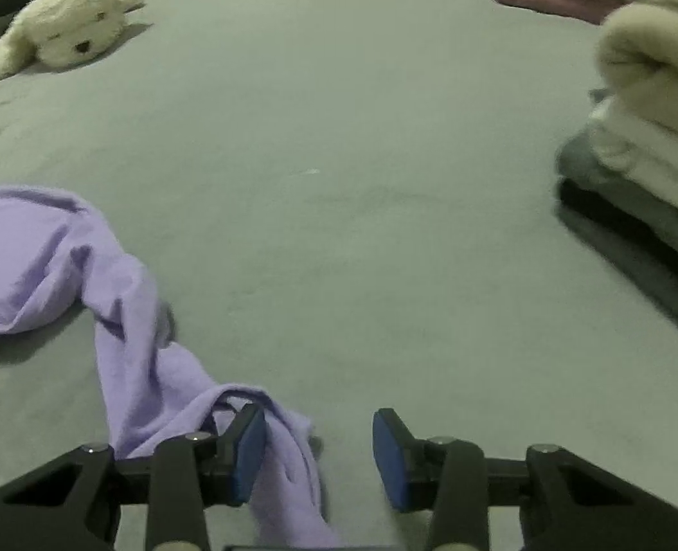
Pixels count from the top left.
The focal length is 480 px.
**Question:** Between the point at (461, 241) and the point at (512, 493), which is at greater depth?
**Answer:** The point at (461, 241).

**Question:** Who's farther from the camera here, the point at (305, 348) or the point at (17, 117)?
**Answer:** The point at (17, 117).

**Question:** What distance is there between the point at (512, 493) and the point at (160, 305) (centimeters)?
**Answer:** 18.3 cm.

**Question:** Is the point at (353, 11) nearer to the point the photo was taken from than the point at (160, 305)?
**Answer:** No.

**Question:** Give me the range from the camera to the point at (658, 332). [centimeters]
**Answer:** 21.1 cm.

